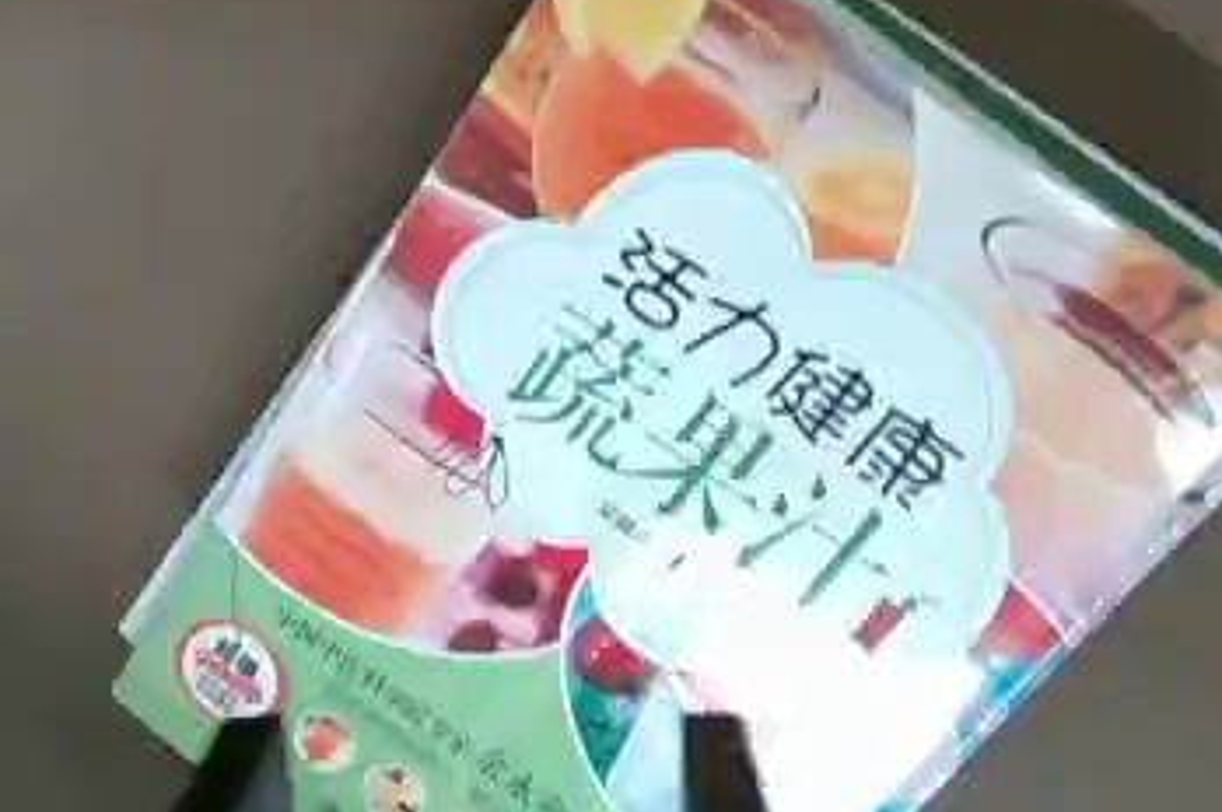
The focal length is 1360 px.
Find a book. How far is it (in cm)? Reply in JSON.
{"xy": [765, 379], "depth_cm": 29.4}
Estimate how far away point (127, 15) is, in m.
0.365
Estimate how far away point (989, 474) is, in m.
0.289
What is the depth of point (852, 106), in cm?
27.6
